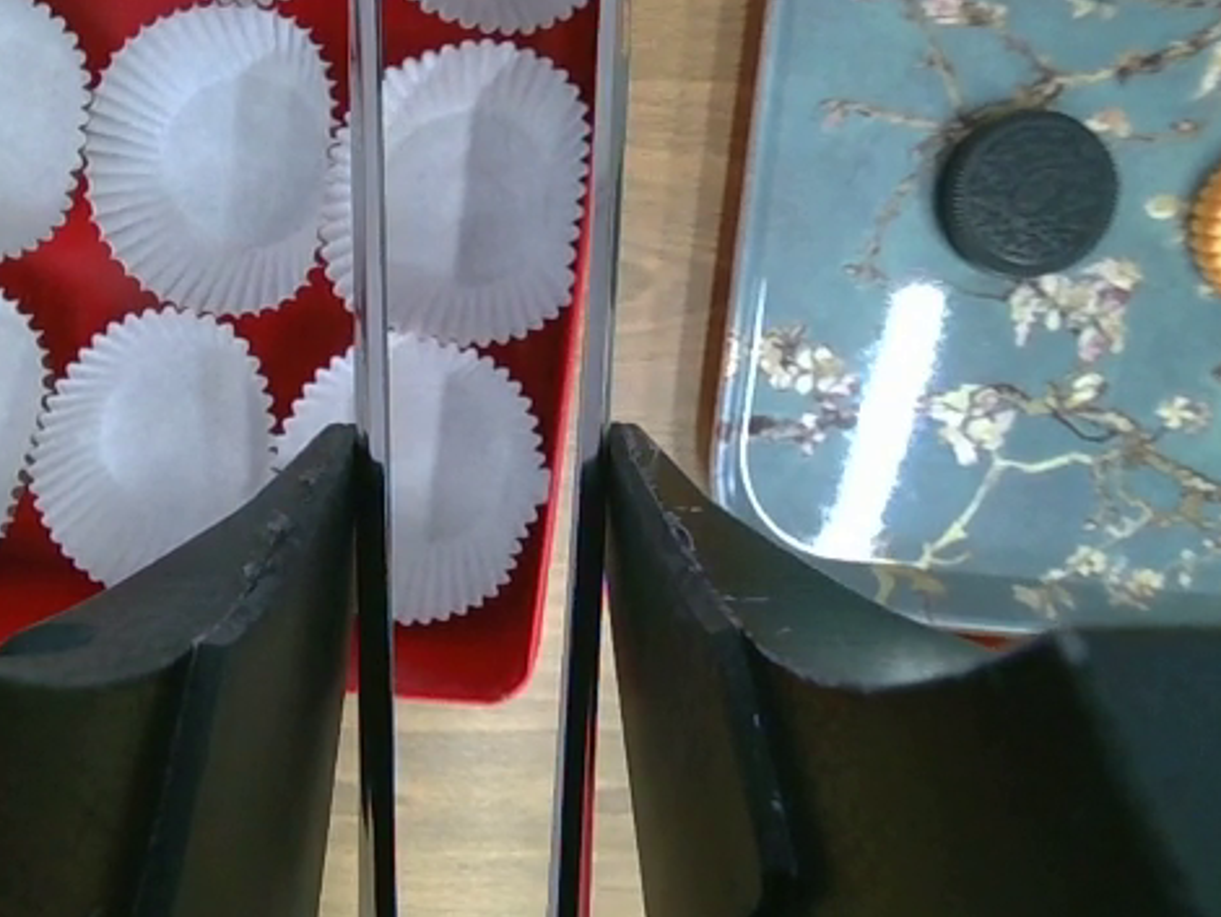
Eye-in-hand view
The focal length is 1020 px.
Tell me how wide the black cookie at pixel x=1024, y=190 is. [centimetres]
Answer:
Around 5 cm
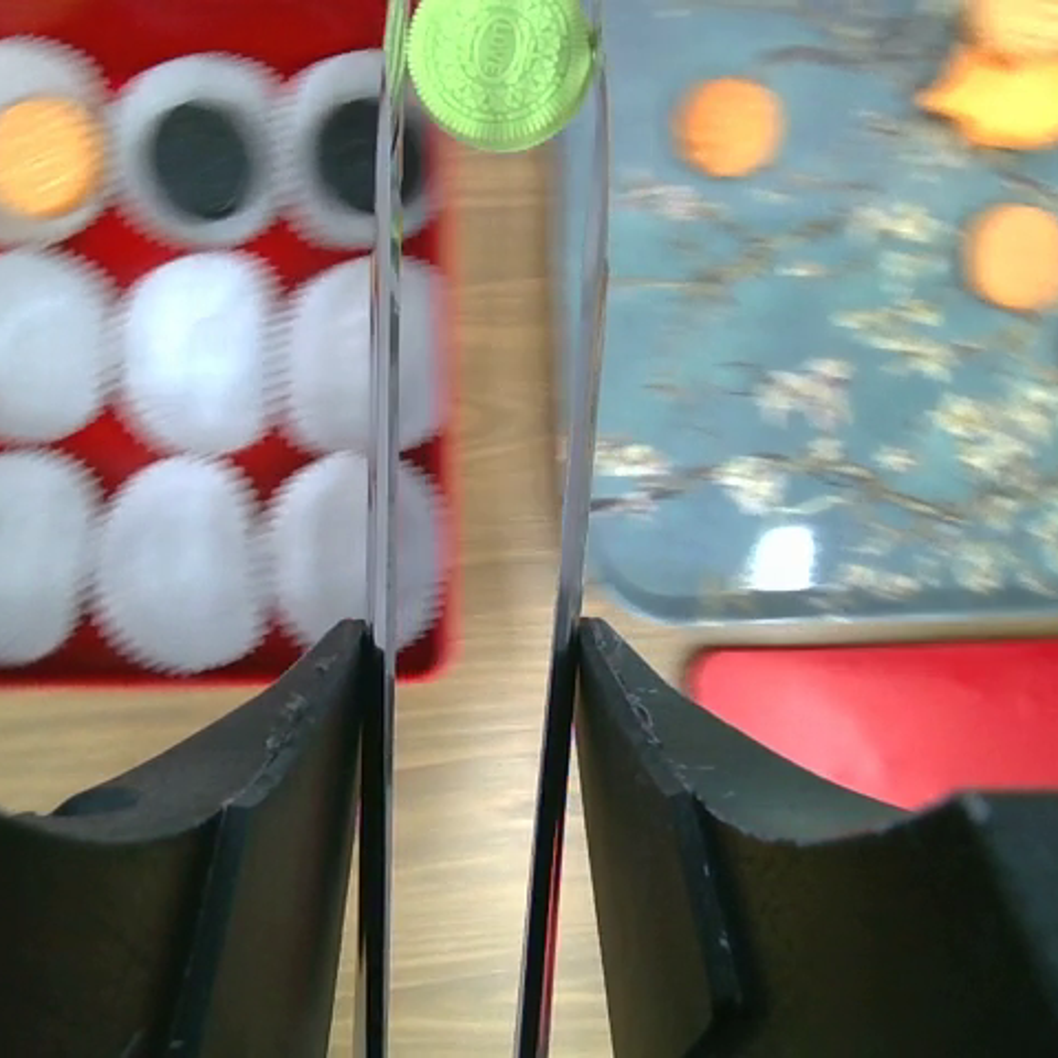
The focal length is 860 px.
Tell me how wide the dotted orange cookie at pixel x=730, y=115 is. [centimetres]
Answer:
Around 5 cm
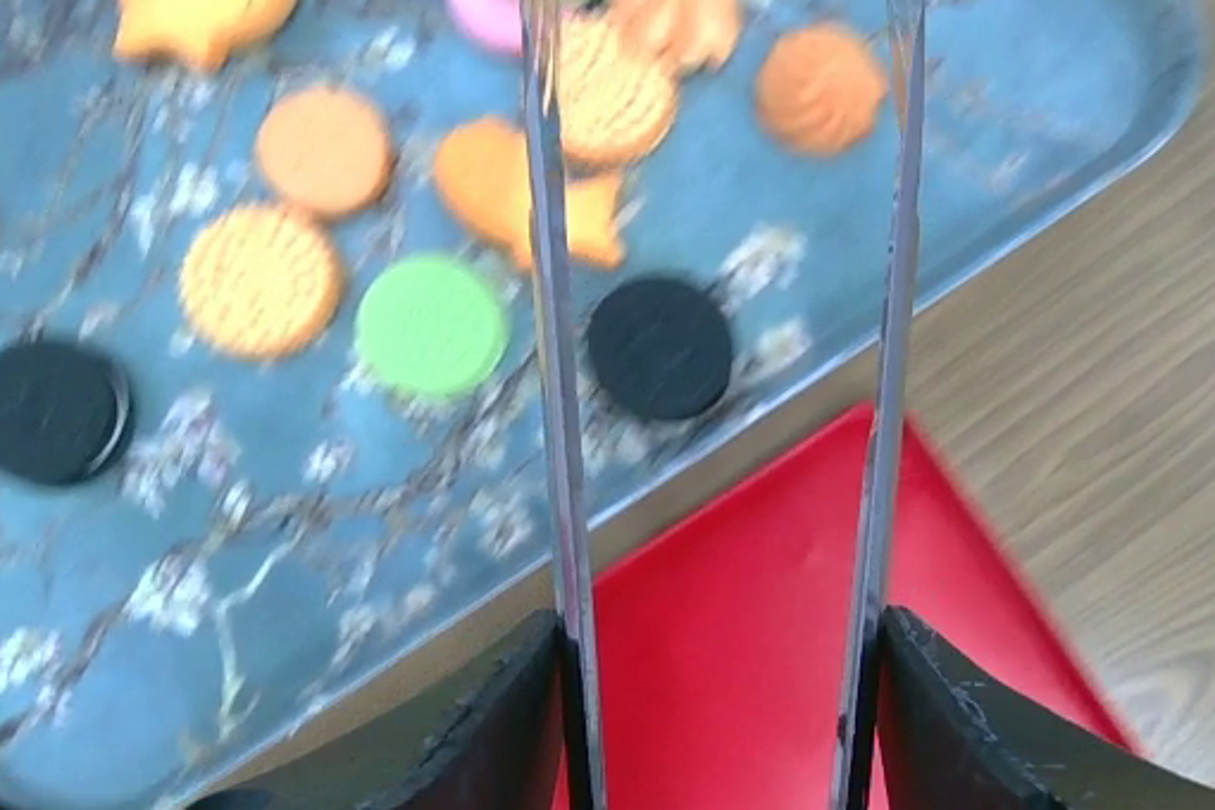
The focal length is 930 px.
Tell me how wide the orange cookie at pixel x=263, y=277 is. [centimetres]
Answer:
Around 5 cm
